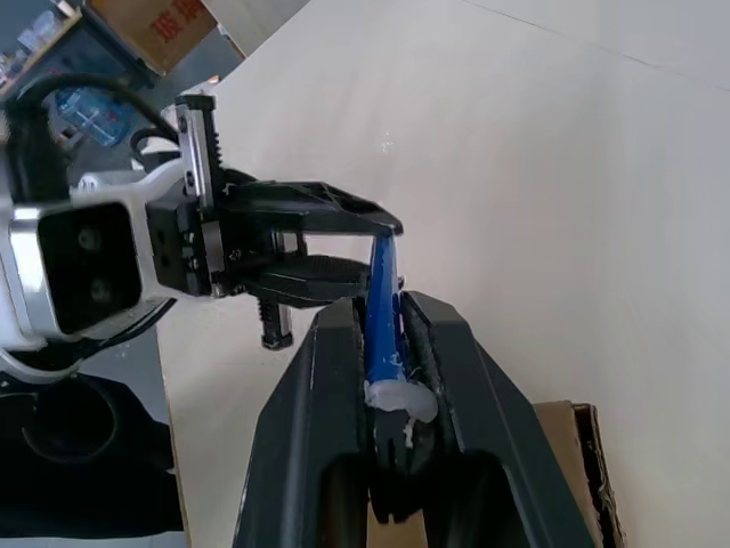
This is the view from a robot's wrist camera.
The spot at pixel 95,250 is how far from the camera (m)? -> 0.147m
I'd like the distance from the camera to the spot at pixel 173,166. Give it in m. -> 0.198m
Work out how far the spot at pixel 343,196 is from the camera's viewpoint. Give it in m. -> 0.153m
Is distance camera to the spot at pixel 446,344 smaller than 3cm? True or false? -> false
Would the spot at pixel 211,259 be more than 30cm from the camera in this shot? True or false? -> false
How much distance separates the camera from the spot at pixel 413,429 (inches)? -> 2.4in
